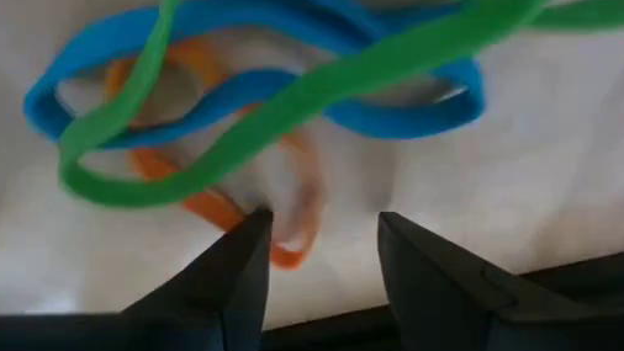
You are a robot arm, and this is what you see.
Prompt: whats closer to the camera the spot at pixel x=19, y=83 or the spot at pixel x=492, y=237
Answer in JSON.
Response: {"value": "spot at pixel x=19, y=83"}

Prompt: Compute the depth of the spot at pixel x=21, y=144 in camera coordinates. (Unit: cm) Answer in JSON.
Response: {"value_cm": 7}

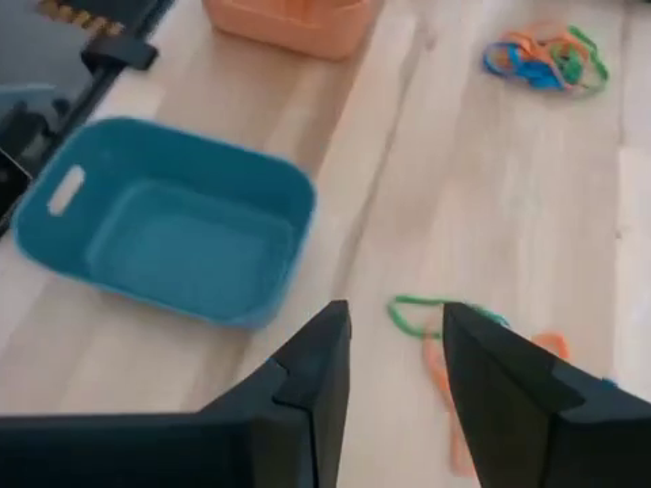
Prompt: whats closer to the camera the spot at pixel x=163, y=103 or the spot at pixel x=190, y=233
Answer in JSON.
Response: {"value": "spot at pixel x=190, y=233"}

Prompt: Compute the depth of the spot at pixel x=634, y=209 in camera coordinates. (Unit: cm) Answer in JSON.
Response: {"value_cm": 33}

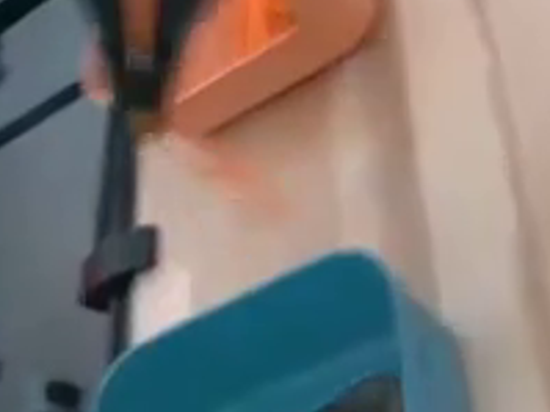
Prompt: whats closer to the camera the spot at pixel x=352, y=120 or the spot at pixel x=76, y=239
Answer in JSON.
Response: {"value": "spot at pixel x=352, y=120"}

Prompt: Compute the depth of the spot at pixel x=532, y=9 in camera coordinates. (Unit: cm) Answer in JSON.
Response: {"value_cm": 39}

